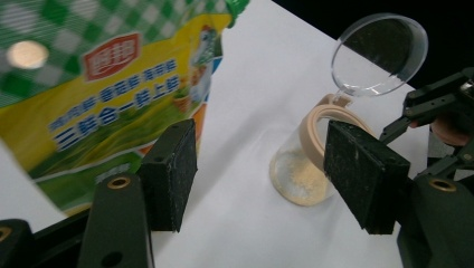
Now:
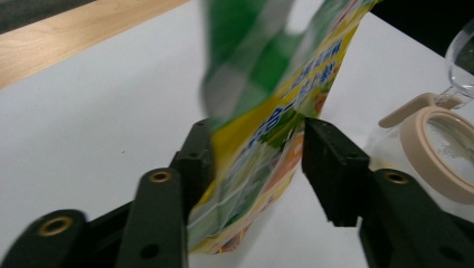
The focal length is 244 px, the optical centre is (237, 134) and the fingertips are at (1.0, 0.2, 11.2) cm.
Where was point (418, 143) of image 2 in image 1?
[307, 135]
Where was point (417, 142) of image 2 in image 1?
[306, 134]
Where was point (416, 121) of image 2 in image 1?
[308, 117]
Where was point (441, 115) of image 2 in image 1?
[333, 111]
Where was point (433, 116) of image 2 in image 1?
[325, 112]
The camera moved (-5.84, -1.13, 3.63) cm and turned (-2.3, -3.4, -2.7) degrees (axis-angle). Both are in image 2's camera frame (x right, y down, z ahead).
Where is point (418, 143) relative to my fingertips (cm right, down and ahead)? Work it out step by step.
Same point in image 1: (307, 135)
Lens distortion: small
Without the rotation = (307, 135) rotated by (2.3, 3.4, 2.7) degrees = (323, 129)
Parallax in x = 323 - 418 = -95 px
Pixels from centre = 323 - 237 = 86 px
Depth = (focal length · move right - pixels from centre · move ahead) / parallax = (244 · (-5.84) - 86 · 3.63) / (-95) = (-1424.96 - 312.18) / (-95) = -1737.14 / (-95) = 18.3 cm
Right of the camera ≈ 13.8 cm
Down from the camera ≈ 0.7 cm
From the fingertips = (right, down, depth) - fingertips = (13.8, 0.7, 18.3) - (1.0, 0.2, 11.2) = (12.8, 0.5, 7.1) cm
Between the fingers? no
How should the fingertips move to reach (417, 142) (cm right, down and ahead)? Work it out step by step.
Same point in image 1: (306, 134)
Lens distortion: small
Without the rotation = (306, 134) rotated by (2.3, 3.4, 2.7) degrees = (322, 128)
Parallax in x = 322 - 417 = -95 px
Pixels from centre = 322 - 237 = 85 px
Depth = (focal length · move right - pixels from centre · move ahead) / parallax = (244 · (-5.84) - 85 · 3.63) / (-95) = (-1424.96 - 308.55) / (-95) = -1733.51 / (-95) = 18.2 cm
Right of the camera ≈ 13.6 cm
Down from the camera ≈ 0.6 cm
From the fingertips = (right, down, depth) - fingertips = (13.6, 0.6, 18.2) - (1.0, 0.2, 11.2) = (12.6, 0.4, 7.0) cm
Between the fingers? no
